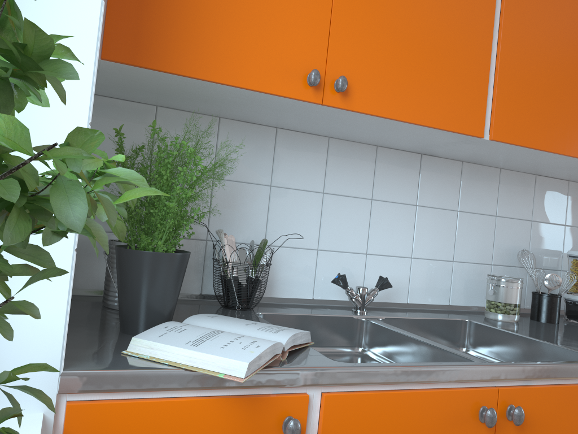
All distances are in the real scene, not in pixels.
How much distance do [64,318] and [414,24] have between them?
112 cm

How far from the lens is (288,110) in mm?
1330

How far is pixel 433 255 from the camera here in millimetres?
1806

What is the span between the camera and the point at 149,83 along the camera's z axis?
1197mm

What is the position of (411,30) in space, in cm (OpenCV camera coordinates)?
(36, -48, 132)

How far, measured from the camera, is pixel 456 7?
4.53 feet

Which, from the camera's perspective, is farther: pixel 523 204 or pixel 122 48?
pixel 523 204

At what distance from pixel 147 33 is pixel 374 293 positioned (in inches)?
39.2

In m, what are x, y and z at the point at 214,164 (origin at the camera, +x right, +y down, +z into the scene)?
(-0.15, -0.12, 1.24)

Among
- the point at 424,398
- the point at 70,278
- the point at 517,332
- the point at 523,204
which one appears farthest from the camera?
the point at 523,204

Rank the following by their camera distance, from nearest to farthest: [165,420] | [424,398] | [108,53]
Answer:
[165,420] → [424,398] → [108,53]

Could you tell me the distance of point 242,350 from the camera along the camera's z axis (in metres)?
0.82

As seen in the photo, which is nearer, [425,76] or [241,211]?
[425,76]

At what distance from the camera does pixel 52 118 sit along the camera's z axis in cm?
72

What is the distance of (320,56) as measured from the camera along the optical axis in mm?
1226

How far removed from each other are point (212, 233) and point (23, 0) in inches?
35.1

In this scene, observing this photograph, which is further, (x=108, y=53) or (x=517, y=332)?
(x=517, y=332)

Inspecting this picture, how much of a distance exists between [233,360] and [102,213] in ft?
2.09

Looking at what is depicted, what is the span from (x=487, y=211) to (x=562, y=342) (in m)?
0.63

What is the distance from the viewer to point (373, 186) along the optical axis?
1.71m

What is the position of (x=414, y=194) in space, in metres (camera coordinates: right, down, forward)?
(0.50, -0.06, 1.77)

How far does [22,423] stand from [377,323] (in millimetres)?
995

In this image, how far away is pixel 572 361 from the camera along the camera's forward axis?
3.76 feet
